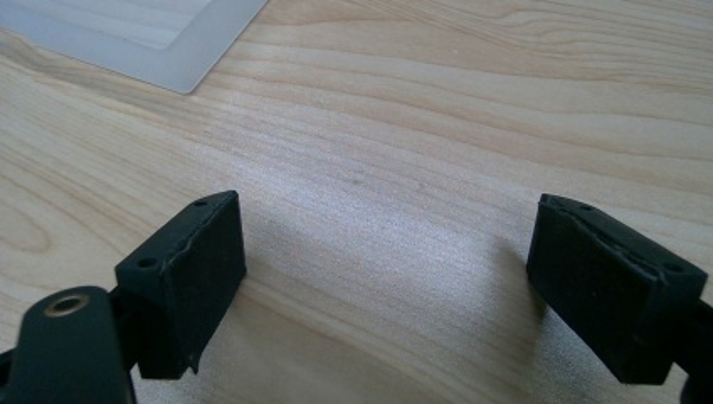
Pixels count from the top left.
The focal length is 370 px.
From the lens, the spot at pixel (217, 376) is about 8.9cm away.
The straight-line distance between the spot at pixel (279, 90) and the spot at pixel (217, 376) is 9.3cm.
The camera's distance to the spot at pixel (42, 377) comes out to 4.5cm.
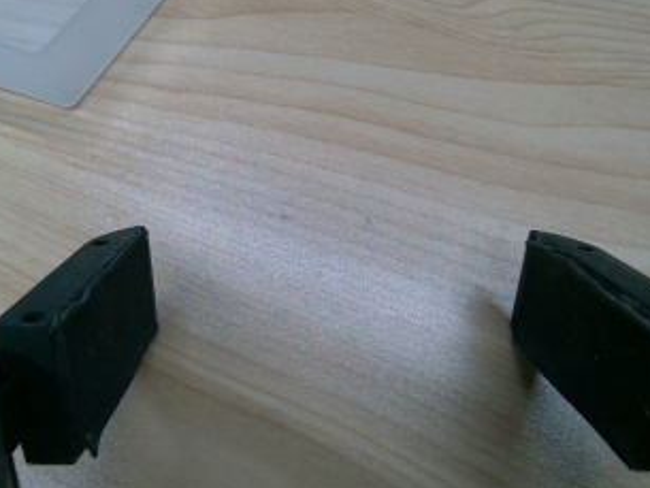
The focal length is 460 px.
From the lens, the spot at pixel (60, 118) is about 12.3cm away.
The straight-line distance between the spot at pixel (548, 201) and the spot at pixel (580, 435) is 5.5cm.
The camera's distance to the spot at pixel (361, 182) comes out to 11.9cm.
